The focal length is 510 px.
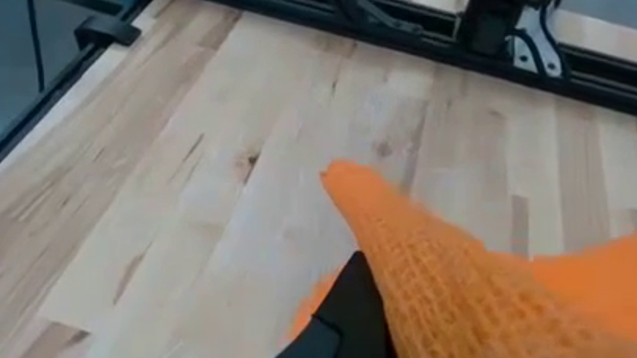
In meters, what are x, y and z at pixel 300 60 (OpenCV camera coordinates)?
(-0.018, -0.120, 0.521)

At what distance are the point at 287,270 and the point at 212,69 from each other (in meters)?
0.23

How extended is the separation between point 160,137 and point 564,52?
43.6 cm

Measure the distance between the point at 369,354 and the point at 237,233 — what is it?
0.32 m

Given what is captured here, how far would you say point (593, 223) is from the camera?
0.42m

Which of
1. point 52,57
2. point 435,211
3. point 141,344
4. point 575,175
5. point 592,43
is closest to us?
point 141,344

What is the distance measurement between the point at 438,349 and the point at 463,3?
0.63 metres

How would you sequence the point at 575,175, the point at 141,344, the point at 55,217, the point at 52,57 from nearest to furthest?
1. the point at 141,344
2. the point at 55,217
3. the point at 575,175
4. the point at 52,57

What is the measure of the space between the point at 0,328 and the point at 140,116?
0.20m

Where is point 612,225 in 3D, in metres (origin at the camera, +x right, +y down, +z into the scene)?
(0.253, 0.040, 0.426)

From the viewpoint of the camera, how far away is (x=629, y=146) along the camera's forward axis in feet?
1.63

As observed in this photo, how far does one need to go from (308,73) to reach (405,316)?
0.45 metres

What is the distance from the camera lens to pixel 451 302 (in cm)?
7.3

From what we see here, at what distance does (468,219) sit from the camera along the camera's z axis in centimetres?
41.5

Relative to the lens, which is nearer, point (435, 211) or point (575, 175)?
point (435, 211)

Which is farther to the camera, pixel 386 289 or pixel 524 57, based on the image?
pixel 524 57

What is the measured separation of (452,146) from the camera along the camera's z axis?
46.8 centimetres

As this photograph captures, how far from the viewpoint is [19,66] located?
1565mm

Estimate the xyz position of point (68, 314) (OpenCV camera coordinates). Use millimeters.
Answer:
(-160, 87, 324)

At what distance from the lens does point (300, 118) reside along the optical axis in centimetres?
46.7

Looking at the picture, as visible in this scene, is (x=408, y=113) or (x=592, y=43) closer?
(x=408, y=113)

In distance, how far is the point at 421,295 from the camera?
0.08 metres

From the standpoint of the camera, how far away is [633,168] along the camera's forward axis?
476 mm
